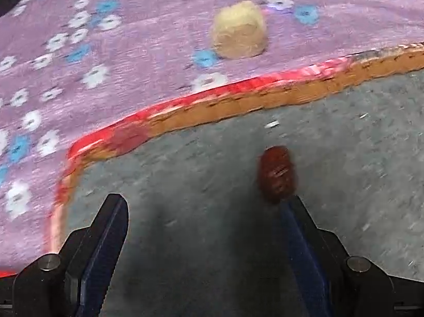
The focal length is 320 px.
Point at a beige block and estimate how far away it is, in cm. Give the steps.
Pixel: (240, 30)
Opposite edges: (210, 35), (267, 25)
Span in the image = √((267 − 210)² + (35 − 25)²) = 58 px
True span ≈ 3.9 cm
Distance from the camera = focal length × true span / span in the image = 320 × 3.9 / 58 = 21.5 cm
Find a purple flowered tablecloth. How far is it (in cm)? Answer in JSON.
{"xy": [113, 12], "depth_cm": 29.1}
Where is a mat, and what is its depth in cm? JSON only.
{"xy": [387, 203], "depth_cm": 14.1}
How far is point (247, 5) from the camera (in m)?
0.21
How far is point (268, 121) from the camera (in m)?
0.18
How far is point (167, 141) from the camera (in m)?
0.18
